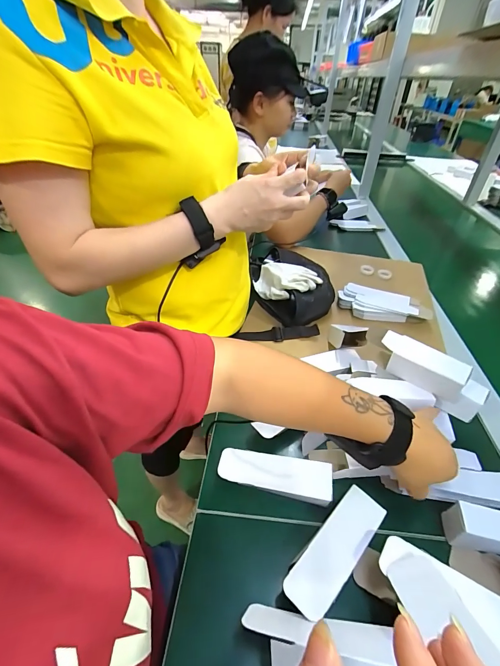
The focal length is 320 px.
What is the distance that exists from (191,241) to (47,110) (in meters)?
0.184

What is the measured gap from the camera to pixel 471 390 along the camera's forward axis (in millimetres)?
419

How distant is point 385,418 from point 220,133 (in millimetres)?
428

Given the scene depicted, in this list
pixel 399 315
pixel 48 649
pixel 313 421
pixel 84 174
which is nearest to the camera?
pixel 48 649

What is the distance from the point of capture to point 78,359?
20.2 cm

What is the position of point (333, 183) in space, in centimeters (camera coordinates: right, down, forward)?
(26.0, -46.5, 98.6)

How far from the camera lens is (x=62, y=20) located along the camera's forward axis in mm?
321

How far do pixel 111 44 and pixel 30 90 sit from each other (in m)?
0.119

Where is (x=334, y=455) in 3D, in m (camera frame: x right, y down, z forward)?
(0.114, 0.166, 0.428)

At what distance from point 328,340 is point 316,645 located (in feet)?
1.664

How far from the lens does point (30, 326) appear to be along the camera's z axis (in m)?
0.194

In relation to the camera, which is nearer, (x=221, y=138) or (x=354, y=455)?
(x=354, y=455)

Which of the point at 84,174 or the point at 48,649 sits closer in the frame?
the point at 48,649

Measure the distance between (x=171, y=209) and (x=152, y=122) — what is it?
9.4cm

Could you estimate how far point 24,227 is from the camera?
0.352 metres

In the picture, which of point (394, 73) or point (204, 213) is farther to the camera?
point (394, 73)

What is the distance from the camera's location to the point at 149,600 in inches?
8.68

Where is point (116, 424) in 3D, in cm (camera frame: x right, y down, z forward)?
(-9.3, 6.4, 22.1)

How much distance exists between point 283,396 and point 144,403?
5.06 inches

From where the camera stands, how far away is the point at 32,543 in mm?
165

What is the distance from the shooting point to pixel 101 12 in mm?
315

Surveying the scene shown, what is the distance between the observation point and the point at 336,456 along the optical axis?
1.399 feet

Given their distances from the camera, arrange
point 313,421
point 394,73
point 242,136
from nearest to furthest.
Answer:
point 313,421
point 242,136
point 394,73
